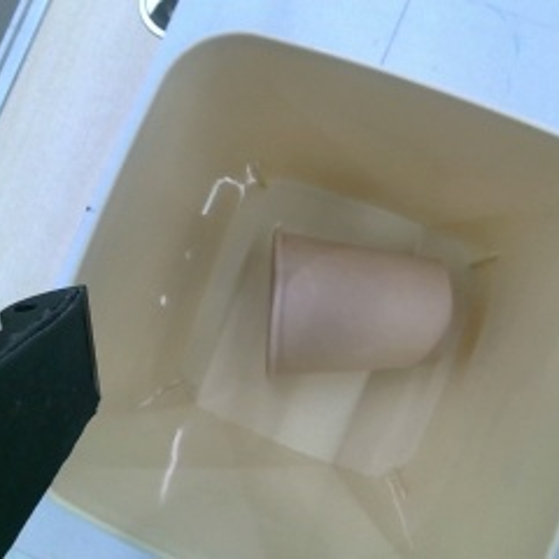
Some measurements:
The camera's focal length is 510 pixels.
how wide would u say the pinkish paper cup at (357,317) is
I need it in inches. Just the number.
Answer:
2.3
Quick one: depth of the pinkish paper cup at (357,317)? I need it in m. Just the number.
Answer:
0.225
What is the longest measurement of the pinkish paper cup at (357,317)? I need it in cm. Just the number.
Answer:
8.5
